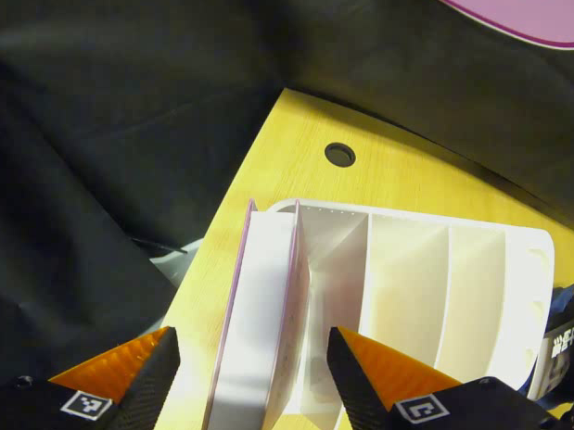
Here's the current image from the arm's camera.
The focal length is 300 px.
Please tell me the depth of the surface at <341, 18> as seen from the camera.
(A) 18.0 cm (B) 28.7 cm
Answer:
B
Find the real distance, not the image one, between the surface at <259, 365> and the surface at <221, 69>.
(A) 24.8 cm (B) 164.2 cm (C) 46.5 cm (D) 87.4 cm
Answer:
C
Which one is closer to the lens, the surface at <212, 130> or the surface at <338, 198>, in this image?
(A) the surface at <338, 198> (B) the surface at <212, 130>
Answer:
A
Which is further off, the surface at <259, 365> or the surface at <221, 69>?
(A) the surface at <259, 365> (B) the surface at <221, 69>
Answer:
B
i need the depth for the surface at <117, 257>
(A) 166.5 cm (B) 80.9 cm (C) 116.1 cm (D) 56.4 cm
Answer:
D
